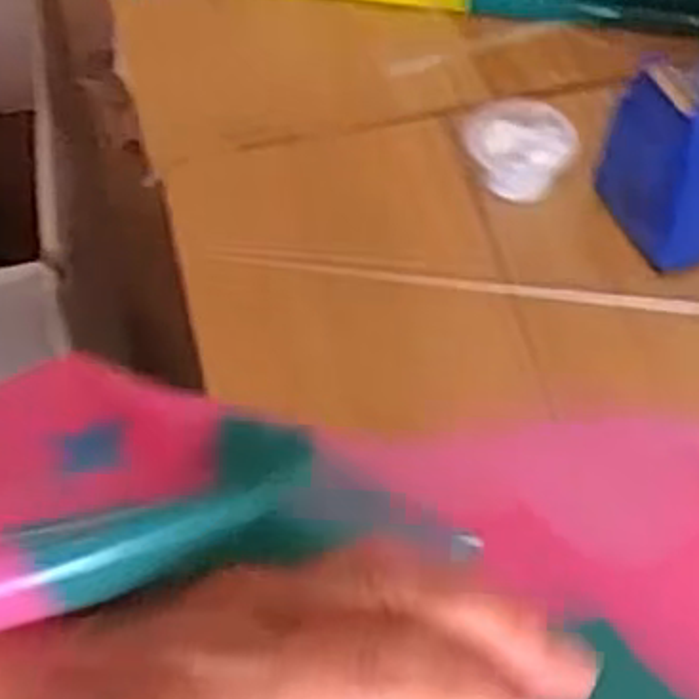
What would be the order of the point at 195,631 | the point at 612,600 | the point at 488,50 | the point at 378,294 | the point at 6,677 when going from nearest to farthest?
the point at 195,631
the point at 6,677
the point at 612,600
the point at 378,294
the point at 488,50

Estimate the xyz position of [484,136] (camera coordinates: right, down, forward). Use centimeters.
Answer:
(6.8, -10.7, 60.0)

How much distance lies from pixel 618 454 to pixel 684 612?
0.071 metres

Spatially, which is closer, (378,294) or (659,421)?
(659,421)

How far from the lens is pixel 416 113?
2.146 ft

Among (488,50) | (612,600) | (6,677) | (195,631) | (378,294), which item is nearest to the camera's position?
(195,631)

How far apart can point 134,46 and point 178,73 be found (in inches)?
1.76

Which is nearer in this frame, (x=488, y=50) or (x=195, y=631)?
(x=195, y=631)

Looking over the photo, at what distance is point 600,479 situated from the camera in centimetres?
50.7

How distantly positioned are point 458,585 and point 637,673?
9.53 inches

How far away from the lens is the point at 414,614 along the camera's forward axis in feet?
0.820

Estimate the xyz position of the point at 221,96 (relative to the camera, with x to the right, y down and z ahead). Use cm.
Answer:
(-7.2, -14.3, 67.7)

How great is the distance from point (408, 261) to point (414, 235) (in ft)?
0.053

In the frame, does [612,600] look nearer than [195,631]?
No

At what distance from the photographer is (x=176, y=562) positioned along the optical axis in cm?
28.8

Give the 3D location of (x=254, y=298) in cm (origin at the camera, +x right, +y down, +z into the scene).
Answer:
(-4.7, -2.6, 60.2)

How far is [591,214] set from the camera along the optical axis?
1.974 ft

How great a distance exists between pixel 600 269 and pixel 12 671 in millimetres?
375

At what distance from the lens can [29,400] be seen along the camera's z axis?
34.3cm

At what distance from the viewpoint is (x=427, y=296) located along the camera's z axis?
0.584m

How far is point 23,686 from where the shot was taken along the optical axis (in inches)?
11.39

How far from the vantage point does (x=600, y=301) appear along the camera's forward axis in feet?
1.893
